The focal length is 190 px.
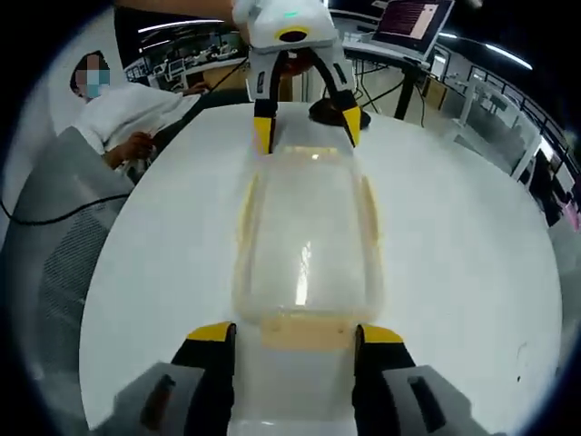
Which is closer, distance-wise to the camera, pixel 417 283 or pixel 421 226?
pixel 417 283

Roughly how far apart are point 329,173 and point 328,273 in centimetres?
11.2

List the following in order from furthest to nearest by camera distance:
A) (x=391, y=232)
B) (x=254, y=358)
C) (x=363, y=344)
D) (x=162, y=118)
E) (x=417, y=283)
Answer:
(x=162, y=118) > (x=391, y=232) > (x=417, y=283) > (x=254, y=358) > (x=363, y=344)

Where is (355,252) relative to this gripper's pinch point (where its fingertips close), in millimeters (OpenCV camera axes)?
(41, -38, 22)

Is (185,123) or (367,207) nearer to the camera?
(367,207)

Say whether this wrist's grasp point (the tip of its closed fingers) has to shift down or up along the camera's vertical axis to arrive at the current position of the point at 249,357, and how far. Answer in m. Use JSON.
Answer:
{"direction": "down", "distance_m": 0.031}

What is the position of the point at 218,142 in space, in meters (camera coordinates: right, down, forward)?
(-0.107, -0.132, 0.244)

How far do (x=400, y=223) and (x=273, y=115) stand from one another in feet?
0.579

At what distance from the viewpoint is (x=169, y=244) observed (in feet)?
0.513

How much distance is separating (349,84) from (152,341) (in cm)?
30.8

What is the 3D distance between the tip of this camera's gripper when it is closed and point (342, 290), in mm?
30

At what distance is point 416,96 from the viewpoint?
245.3cm

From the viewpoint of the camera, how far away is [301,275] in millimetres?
141

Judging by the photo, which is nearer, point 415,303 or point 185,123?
point 415,303

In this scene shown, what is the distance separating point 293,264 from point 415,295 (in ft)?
0.346

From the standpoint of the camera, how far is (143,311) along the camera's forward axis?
0.121 metres

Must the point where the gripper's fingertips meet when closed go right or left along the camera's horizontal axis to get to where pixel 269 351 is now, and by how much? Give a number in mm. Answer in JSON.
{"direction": "left", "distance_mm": 26}

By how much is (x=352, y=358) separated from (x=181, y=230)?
0.184m

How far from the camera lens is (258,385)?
98 millimetres

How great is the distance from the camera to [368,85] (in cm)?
172.3

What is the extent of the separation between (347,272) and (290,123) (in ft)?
0.784

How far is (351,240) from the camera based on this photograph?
15.6 centimetres

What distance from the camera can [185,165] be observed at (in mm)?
219

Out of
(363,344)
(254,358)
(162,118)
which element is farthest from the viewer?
(162,118)

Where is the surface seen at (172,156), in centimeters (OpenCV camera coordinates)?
(-18.0, -11.5, 23.5)

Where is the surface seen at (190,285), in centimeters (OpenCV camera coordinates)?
(-8.2, 4.4, 13.6)

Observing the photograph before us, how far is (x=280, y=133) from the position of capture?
0.249 meters
